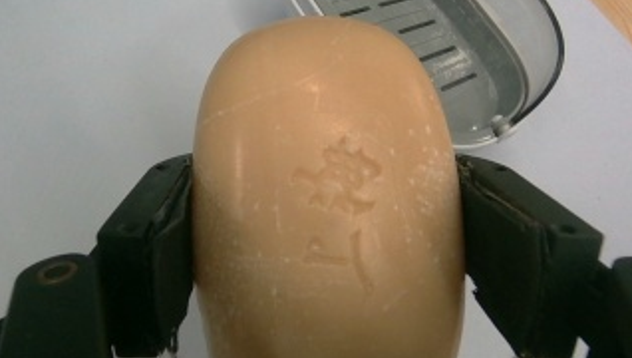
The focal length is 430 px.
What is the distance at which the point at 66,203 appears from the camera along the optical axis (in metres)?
0.185

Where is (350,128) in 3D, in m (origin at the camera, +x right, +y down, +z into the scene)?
(0.006, -0.009, 0.078)

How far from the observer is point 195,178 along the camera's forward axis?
8.4 cm

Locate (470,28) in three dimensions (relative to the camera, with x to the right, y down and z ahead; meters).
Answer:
(0.072, -0.071, 0.204)

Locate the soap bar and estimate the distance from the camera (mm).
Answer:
(326,221), 74 mm

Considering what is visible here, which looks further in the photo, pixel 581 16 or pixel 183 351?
pixel 581 16

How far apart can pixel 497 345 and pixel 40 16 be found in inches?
10.63

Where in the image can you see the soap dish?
[424, 20]

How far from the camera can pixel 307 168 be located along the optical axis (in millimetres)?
76

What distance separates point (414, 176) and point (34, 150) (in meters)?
0.184

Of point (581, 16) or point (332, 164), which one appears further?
point (581, 16)

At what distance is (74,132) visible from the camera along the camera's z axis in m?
0.194

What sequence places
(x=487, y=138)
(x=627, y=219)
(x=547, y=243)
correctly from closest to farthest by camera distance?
(x=547, y=243) → (x=487, y=138) → (x=627, y=219)

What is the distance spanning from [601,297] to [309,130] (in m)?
0.052

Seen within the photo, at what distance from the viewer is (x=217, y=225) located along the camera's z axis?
7.8 centimetres

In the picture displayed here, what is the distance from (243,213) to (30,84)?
0.182 meters

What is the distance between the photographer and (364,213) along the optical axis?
7.5cm

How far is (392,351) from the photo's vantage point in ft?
0.244

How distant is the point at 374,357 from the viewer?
2.89 inches
